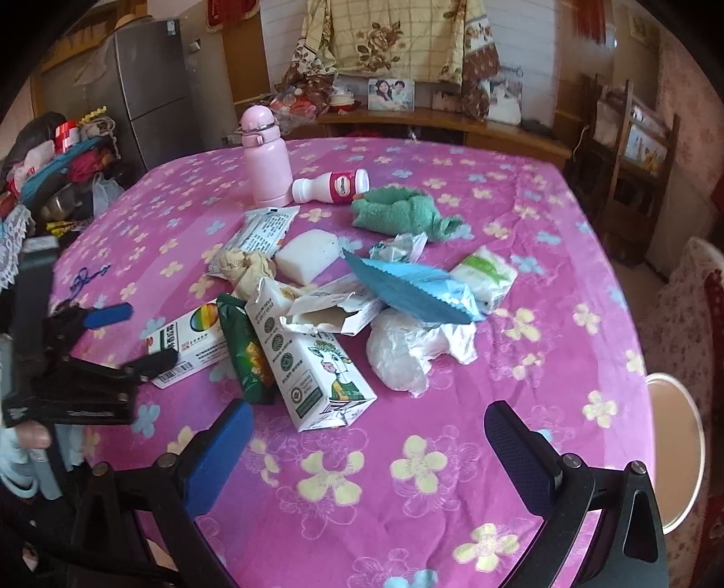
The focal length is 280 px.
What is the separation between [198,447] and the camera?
71mm

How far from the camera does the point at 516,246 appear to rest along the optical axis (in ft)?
1.00

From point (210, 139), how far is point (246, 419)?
249.3cm

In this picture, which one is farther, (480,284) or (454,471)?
(480,284)

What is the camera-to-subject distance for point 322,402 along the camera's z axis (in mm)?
143

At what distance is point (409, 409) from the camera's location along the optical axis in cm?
19.1

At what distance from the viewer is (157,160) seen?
1.15m

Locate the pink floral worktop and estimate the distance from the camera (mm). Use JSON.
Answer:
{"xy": [407, 498], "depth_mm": 151}

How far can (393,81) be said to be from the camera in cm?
106.8

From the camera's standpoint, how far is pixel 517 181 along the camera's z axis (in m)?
0.45

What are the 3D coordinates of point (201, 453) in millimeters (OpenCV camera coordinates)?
(-51, 42, 68)

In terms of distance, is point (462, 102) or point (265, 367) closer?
point (265, 367)

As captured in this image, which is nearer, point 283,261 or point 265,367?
point 265,367

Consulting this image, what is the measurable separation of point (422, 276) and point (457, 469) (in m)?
0.14

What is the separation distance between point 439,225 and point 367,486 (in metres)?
0.25

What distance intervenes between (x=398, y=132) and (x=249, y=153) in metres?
1.22

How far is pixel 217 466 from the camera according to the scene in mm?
73

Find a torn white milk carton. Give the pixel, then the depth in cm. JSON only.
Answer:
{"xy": [312, 358], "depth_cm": 15.9}

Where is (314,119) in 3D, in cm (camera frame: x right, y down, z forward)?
(-26.7, -101.9, 113.3)
